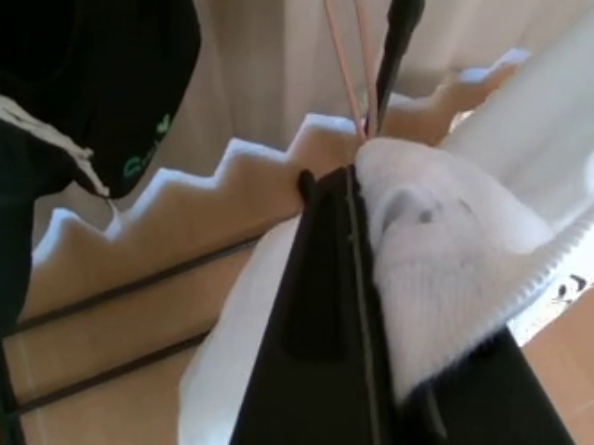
Question: Q: distance between the point at (131, 40) and the point at (231, 90) in m? Format: JSON
Answer: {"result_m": 0.63}

Question: Q: distance between the point at (160, 419) and the point at (340, 129) in m? Format: JSON
Answer: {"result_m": 0.80}

Question: Q: distance between the point at (42, 352) and the point at (208, 197) in m? Format: JSON
Answer: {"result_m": 0.49}

Question: Give the depth of the point at (231, 90) relative to the camera. In m, please. Format: JSON
Answer: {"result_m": 1.19}

Question: Quick one: the point at (131, 40) or the point at (160, 419), which is farther out from the camera? Format: JSON
Answer: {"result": "point at (160, 419)"}

Question: Could you estimate how far the point at (208, 197) is from the camera in m? Format: JSON
Answer: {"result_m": 1.42}

Question: whats closer to the camera the point at (340, 129) or the point at (42, 352)
Format: JSON
Answer: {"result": "point at (42, 352)"}

